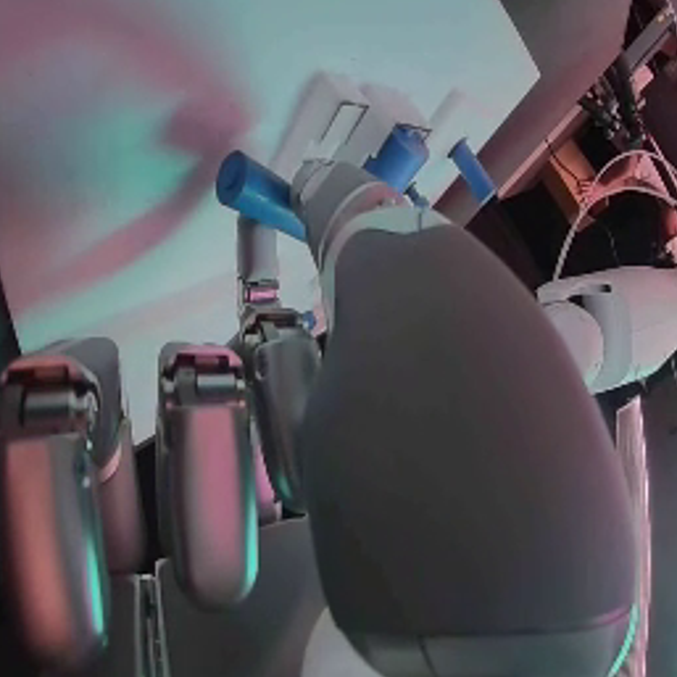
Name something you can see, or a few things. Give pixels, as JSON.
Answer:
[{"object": "small blue peg", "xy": [259, 190]}]

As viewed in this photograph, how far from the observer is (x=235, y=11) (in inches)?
3.07

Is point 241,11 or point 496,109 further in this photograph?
point 496,109

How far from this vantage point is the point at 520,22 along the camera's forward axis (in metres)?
0.176

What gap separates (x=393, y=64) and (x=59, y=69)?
0.131 m

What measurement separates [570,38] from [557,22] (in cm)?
6.8

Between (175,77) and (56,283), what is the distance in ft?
0.243

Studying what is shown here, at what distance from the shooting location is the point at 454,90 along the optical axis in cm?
19.0

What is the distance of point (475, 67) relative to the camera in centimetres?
18.4

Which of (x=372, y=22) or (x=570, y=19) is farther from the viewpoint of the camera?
(x=570, y=19)

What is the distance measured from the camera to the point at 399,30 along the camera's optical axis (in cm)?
12.3

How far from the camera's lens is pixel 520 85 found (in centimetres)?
25.4

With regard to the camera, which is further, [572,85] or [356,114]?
[572,85]

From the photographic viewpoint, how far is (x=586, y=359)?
304 millimetres

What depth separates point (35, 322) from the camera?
4.23 inches

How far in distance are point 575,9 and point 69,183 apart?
1.194 ft

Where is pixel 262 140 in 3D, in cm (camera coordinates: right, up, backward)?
(-3.0, 6.1, -12.7)

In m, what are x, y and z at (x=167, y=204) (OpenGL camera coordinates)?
(-0.064, 0.039, -0.118)
